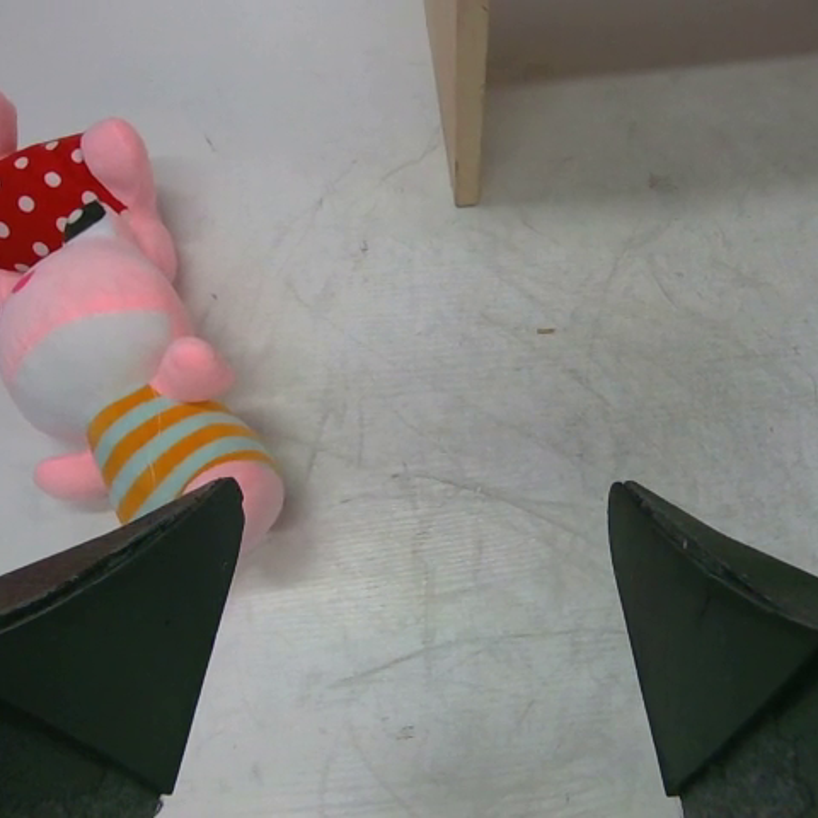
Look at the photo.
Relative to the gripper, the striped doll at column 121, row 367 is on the left.
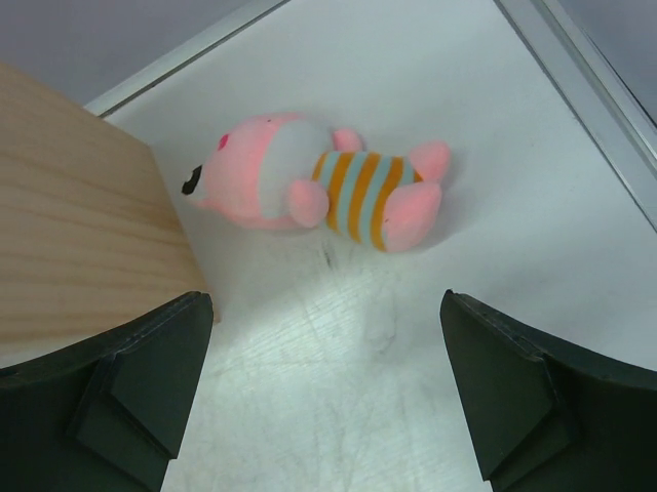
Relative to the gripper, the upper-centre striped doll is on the right.
